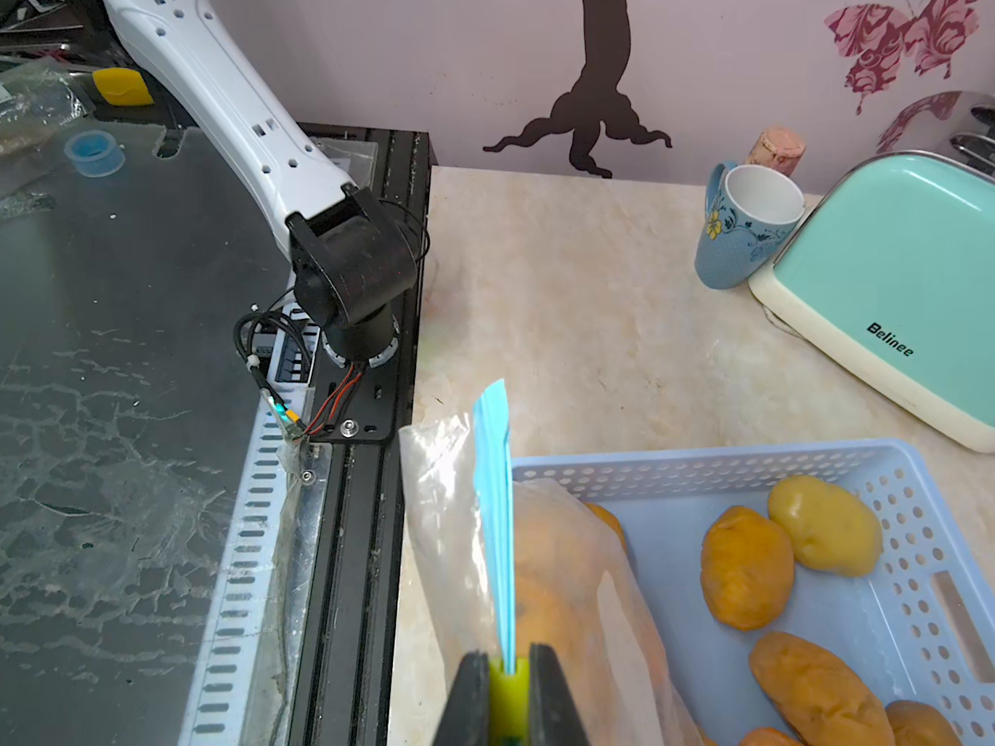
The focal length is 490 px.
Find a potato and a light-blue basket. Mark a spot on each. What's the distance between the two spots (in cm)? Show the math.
Potato: pixel (815, 691), depth ~ 31.9 cm
Light-blue basket: pixel (913, 625), depth ~ 37.7 cm
Gap in the image plane ~ 11.3 cm
Depth gap = 37.7 - 31.9 = 5.8 cm
Distance = sqrt(gap in the image plane**2 + depth gap**2) = sqrt(11.3**2 + 5.8**2) = 12.7 cm
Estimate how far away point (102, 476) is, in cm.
39.4
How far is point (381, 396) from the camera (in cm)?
44.8
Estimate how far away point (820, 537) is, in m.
0.381
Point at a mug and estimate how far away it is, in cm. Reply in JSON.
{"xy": [753, 195], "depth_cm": 50.8}
